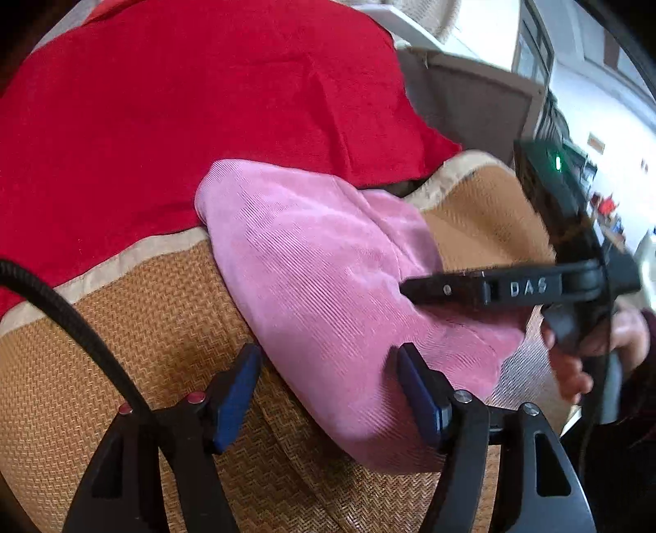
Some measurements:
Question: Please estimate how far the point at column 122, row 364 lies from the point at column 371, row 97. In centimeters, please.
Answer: About 59 centimeters, straight-line.

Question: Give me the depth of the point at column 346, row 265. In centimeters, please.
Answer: Estimated at 16 centimeters.

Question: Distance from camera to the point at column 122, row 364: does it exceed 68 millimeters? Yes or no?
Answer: Yes

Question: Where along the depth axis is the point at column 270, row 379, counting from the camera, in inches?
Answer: 6 inches from the camera.

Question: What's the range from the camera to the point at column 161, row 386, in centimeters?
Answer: I'd estimate 15 centimeters.

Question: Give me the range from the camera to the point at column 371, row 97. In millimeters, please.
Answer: Its depth is about 414 millimeters.

